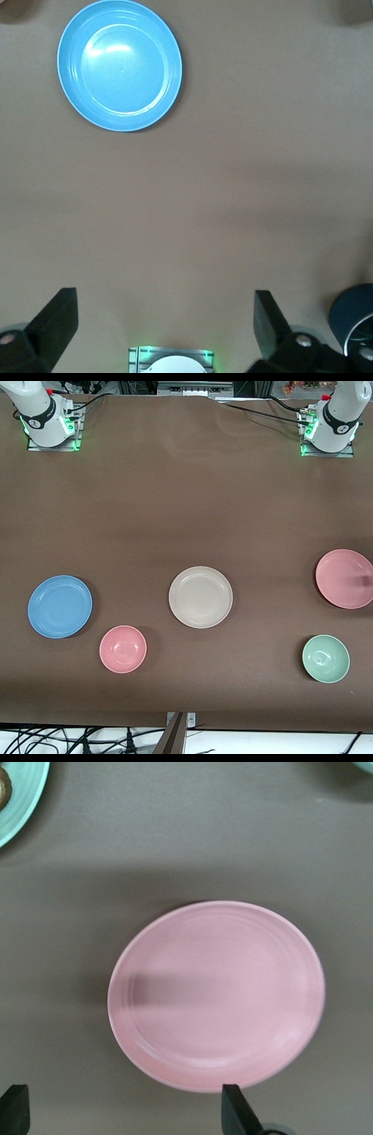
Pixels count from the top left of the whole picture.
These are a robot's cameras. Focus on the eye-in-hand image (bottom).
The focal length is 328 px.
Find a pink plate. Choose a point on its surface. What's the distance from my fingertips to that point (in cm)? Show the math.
Where the fingertips would meet: at (126, 1091), depth ≈ 16.4 cm
Pink plate: at (217, 994), depth ≈ 32.3 cm
Forward = object depth - fingertip depth = 32.3 - 16.4 = 15.9 cm
Right of the fingertips ≈ 8.0 cm
Down from the fingertips ≈ -3.6 cm
Distance = √(forward² + right² + down²) = √(15.9² + 8.0² + (-3.6)²) = 18.2 cm
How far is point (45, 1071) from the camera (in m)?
0.365
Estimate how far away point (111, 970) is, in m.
0.319
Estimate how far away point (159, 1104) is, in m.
0.381
